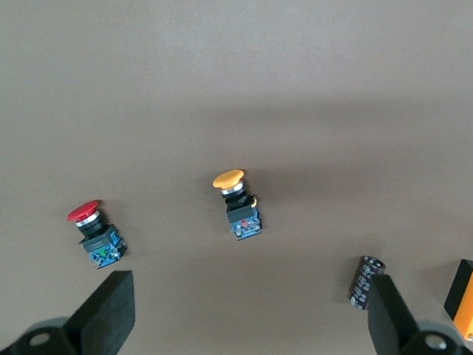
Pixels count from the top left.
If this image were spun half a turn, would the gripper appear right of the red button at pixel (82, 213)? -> no
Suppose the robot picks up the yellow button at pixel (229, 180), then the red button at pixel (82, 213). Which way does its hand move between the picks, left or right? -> left
